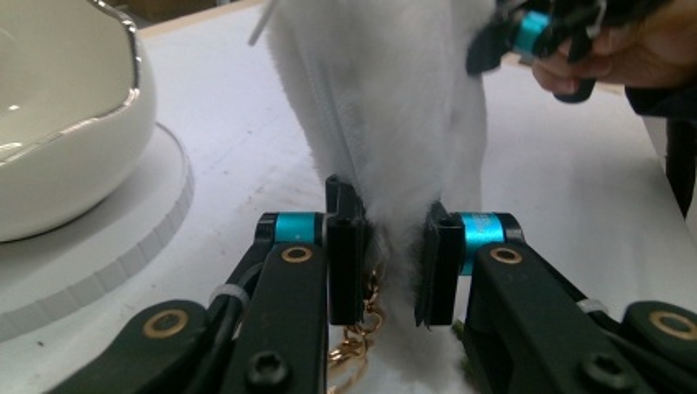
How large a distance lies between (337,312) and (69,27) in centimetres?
20.2

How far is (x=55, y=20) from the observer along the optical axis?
18.0 centimetres

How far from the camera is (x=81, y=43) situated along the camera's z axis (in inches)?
7.18

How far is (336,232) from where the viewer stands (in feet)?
0.278

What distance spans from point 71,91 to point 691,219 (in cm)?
41.1

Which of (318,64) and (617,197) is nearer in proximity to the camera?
(318,64)

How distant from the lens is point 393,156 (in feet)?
0.301

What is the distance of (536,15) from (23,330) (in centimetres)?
24.3

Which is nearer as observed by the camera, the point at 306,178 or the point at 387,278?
the point at 387,278

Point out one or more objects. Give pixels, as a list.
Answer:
- gold chain [357,345]

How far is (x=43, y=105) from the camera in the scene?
7.89 inches

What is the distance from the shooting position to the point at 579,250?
218mm

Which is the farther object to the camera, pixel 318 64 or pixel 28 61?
pixel 28 61

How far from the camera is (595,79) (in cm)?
22.6

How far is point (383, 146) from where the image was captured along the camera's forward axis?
92mm

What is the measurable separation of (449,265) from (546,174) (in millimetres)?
237

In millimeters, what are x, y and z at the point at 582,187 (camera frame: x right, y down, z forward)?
(178, -7, 269)

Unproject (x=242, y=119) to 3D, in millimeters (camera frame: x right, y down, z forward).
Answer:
(-85, -62, 283)
